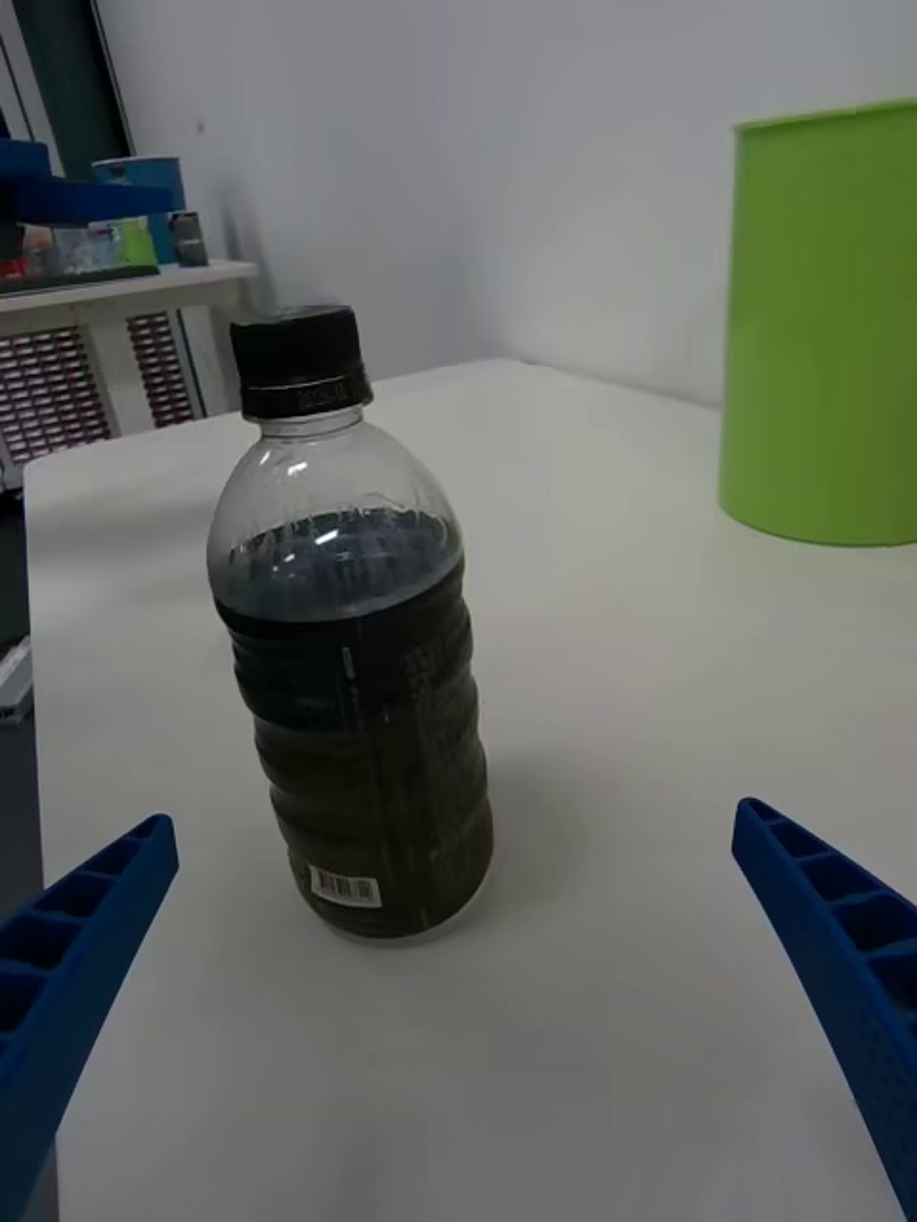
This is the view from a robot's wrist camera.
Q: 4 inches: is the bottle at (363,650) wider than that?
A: No.
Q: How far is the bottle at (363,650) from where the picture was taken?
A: 0.180 metres.
